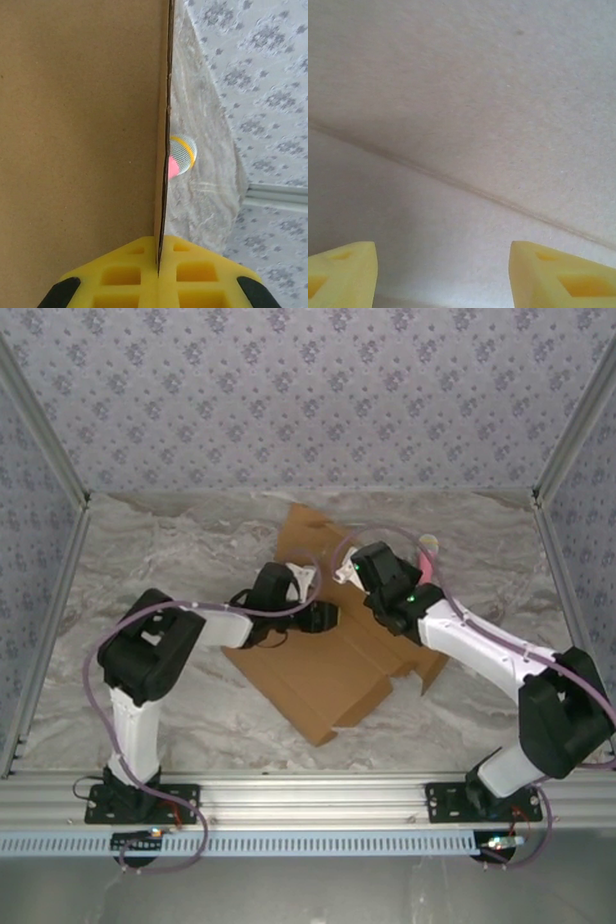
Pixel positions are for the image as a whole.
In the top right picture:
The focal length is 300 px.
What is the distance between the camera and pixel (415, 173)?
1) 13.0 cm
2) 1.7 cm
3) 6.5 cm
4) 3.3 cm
1
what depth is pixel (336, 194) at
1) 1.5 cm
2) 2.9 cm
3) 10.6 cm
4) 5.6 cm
3
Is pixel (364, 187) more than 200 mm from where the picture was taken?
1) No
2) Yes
1
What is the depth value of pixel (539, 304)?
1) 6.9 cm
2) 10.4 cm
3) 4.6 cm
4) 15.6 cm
1
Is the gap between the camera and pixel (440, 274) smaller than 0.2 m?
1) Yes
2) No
1
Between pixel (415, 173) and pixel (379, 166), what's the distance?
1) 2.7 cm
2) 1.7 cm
2
